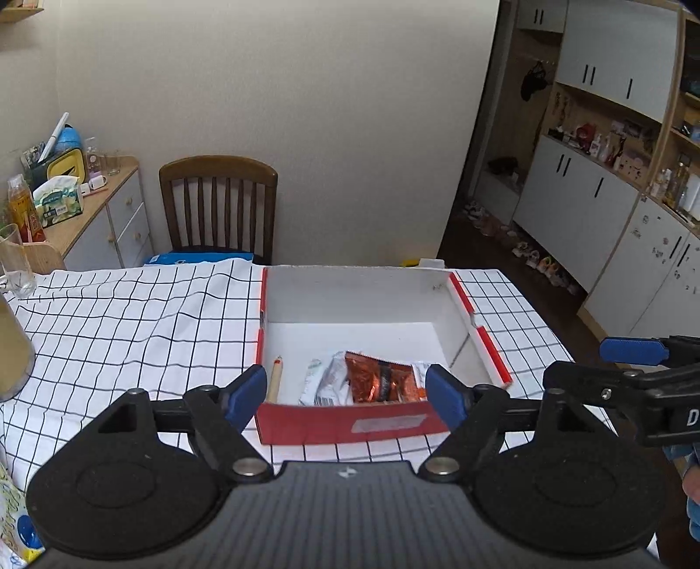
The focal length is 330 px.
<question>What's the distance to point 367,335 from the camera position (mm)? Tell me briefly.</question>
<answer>About 511 mm.</answer>
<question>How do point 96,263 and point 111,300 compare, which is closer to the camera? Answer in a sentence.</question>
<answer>Point 111,300 is the nearer one.</answer>
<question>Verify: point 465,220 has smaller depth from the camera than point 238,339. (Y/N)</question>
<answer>N.</answer>
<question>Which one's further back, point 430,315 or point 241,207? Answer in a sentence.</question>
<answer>Point 241,207 is the more distant one.</answer>
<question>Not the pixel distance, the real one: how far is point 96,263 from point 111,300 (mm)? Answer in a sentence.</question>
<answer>It's about 337 mm.</answer>
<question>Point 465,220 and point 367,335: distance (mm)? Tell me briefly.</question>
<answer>2576 mm</answer>
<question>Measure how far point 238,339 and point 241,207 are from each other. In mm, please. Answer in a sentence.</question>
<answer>It's about 795 mm.</answer>
